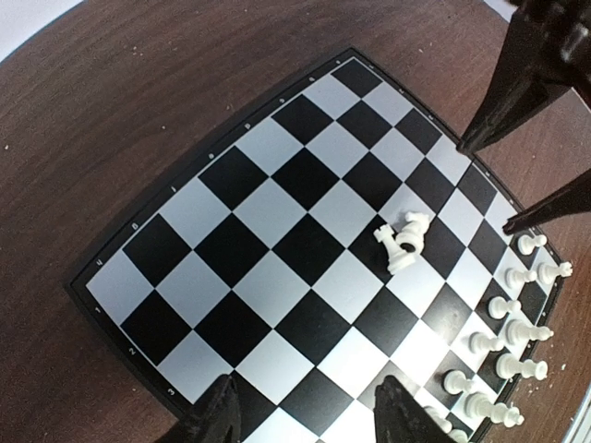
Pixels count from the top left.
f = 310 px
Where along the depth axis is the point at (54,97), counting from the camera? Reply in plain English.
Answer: It's about 19.3 cm away.
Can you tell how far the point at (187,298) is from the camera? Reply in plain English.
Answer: Roughly 16.2 cm.
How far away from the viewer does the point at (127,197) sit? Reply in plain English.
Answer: Depth: 18.6 cm.
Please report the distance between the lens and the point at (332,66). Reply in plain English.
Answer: About 21.9 cm.
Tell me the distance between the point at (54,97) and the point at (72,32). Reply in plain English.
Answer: Roughly 9.1 cm in a straight line.
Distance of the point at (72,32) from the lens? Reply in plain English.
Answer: Approximately 21.3 cm.
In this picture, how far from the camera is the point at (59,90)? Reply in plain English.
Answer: Looks like 19.6 cm.
